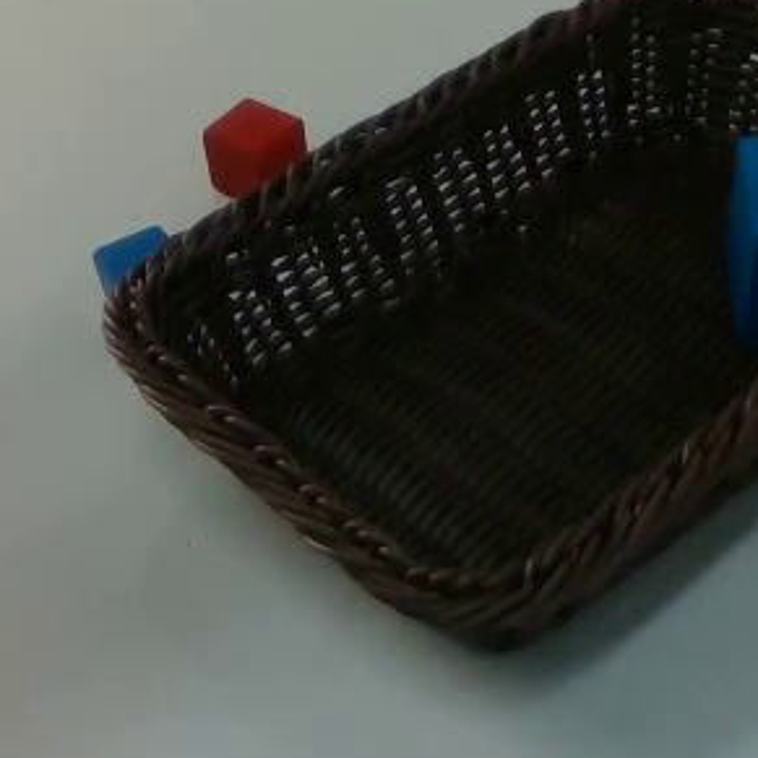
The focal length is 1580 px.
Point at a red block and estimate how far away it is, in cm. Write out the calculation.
Position in the image: (253, 141)
Endpoints: (208, 174), (291, 115)
Apparent size = √((291 - 208)² + (174 - 115)²) = 102 px
Physical size ≈ 4.1 cm
Depth = focal length × physical size / apparent size = 1580 × 4.1 / 102 = 63.5 cm
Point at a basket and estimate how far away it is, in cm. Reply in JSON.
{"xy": [451, 342], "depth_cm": 56.5}
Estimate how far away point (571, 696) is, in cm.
47.3
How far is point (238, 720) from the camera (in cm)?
47.6
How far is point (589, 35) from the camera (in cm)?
58.8
